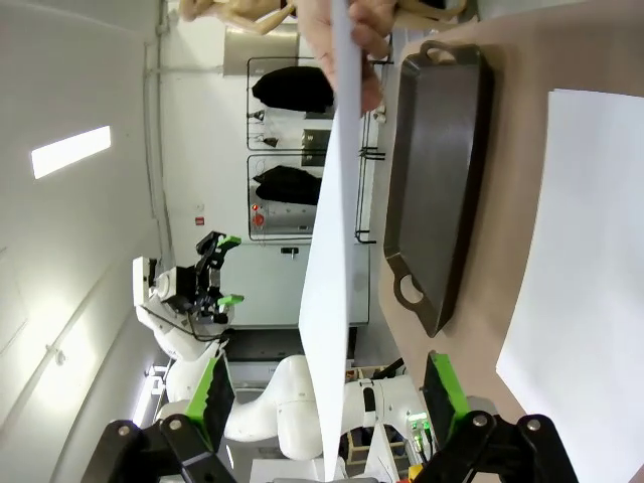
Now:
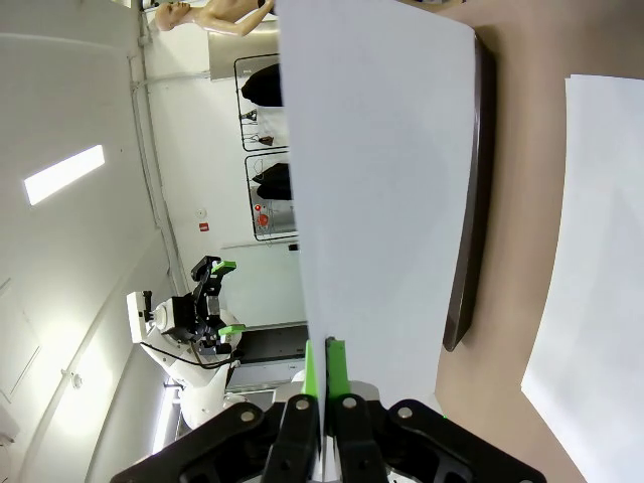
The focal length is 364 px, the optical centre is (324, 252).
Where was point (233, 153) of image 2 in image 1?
[237, 151]
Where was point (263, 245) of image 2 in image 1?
[256, 244]
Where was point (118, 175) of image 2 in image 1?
[121, 160]
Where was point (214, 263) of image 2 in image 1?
[220, 237]
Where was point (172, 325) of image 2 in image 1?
[173, 293]
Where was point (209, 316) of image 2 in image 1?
[210, 287]
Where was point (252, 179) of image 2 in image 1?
[252, 178]
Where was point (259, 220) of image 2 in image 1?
[254, 220]
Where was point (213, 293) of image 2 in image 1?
[216, 266]
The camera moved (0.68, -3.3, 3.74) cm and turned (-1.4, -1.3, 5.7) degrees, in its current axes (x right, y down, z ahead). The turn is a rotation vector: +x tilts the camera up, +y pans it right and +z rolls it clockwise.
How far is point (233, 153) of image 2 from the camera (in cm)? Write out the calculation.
Match in image 1: (237, 151)
Lens distortion: small
Without the rotation = (237, 151) rotated by (1.4, 1.3, -5.7) degrees = (235, 151)
Parallax in x = 235 - 233 = 2 px, too small to triangulate
Depth ≈ 400.9 cm
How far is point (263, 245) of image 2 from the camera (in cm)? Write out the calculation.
Match in image 1: (256, 244)
Lens distortion: small
Without the rotation = (256, 244) rotated by (1.4, 1.3, -5.7) degrees = (264, 242)
Parallax in y = 242 - 245 = -3 px, too small to triangulate
Depth ≈ 464.5 cm
